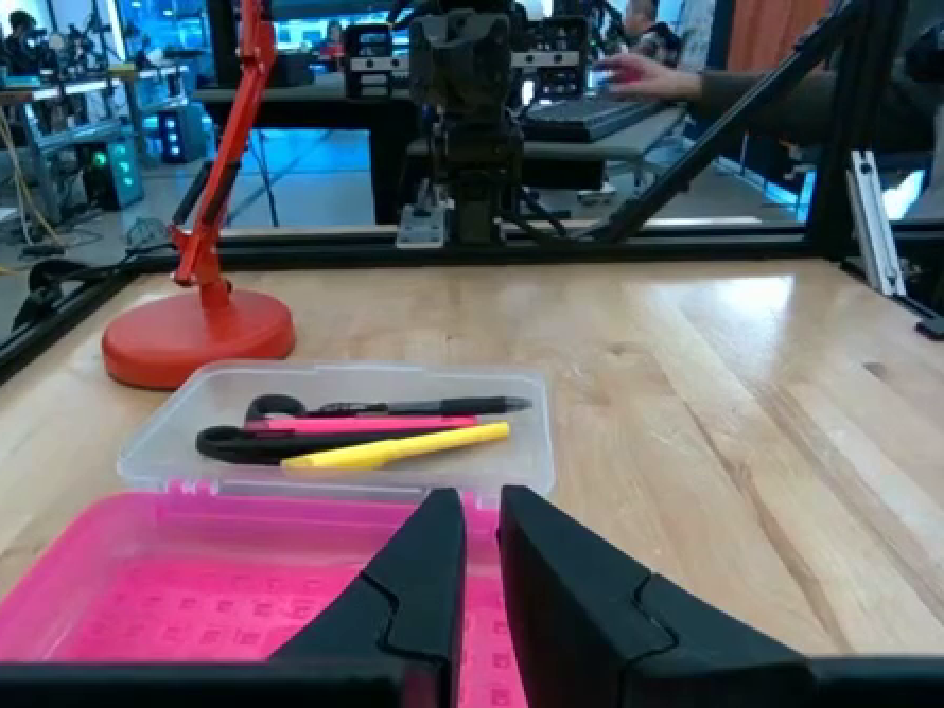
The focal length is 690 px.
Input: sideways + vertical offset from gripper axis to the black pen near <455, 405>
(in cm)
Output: right by 1.6, down by 10.0
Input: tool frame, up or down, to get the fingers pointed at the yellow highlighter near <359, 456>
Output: down
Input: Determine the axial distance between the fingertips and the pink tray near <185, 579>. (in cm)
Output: 18.2
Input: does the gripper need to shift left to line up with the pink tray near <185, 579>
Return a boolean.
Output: true
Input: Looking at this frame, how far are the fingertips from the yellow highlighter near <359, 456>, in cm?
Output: 28.4
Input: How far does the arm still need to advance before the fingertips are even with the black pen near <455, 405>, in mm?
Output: 298
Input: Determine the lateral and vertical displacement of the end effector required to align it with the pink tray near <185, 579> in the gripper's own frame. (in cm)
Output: left by 11.9, down by 14.4
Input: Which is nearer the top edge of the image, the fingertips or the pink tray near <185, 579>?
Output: the fingertips
